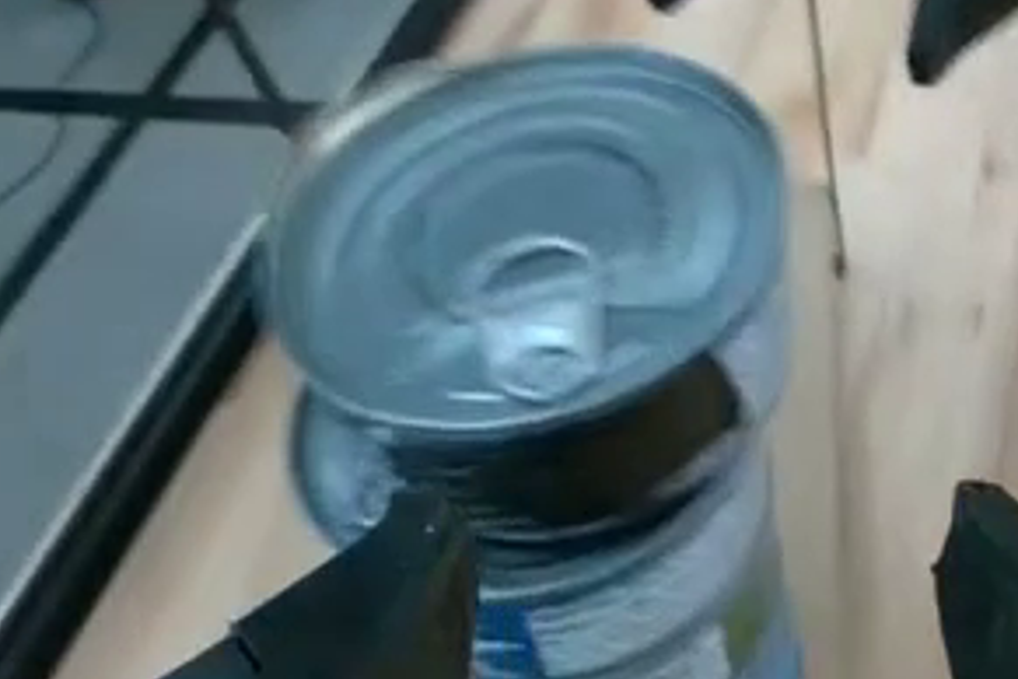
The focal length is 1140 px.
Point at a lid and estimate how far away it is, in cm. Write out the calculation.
Position in the image: (522, 250)
Edge pixels: (263, 285), (784, 201)
Span in the image = sqrt((784 - 263)**2 + (285 - 201)**2) = 528 px
Actual span ~ 8.3 cm
Depth = focal length * actual span / span in the image = 1140 * 8.3 / 528 = 17.9 cm
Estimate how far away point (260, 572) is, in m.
0.438
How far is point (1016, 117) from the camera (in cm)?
49.0
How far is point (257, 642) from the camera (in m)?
0.074
